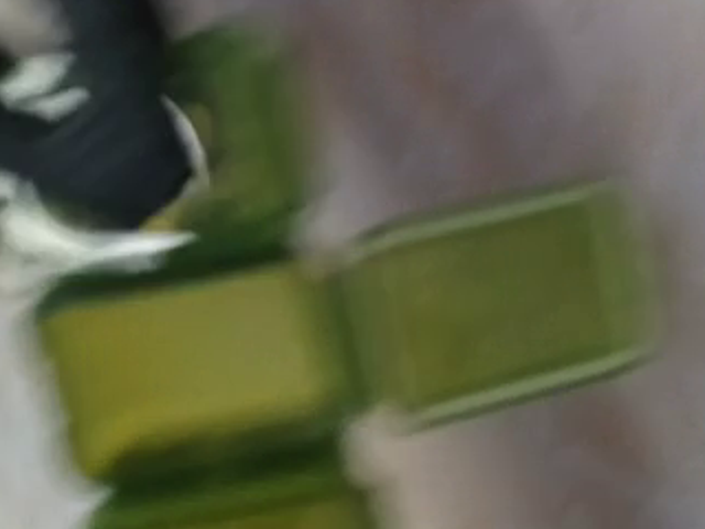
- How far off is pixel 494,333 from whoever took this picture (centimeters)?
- 14.5 cm
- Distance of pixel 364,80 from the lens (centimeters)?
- 29.7 cm
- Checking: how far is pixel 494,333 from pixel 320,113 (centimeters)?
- 15.9 cm
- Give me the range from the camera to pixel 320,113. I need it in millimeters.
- 294 mm
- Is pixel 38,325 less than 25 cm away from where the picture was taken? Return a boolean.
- true
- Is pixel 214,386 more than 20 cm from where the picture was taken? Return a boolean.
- false
